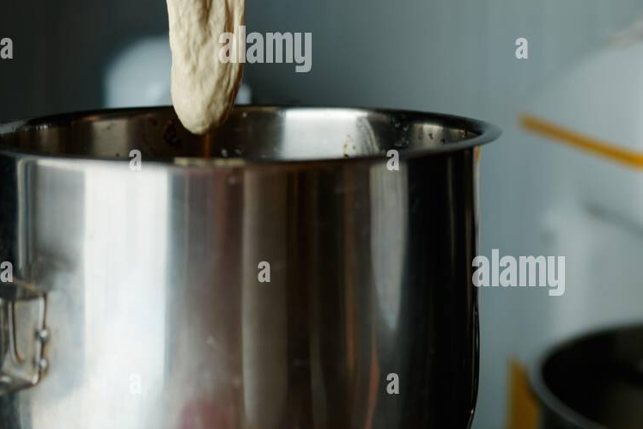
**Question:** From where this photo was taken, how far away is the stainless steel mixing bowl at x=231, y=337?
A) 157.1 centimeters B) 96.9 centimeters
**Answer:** B

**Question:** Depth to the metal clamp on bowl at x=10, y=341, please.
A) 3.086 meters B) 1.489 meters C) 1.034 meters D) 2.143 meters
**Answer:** C

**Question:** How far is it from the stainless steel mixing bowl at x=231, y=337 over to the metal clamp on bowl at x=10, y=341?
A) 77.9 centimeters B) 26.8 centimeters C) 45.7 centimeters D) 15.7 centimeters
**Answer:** D

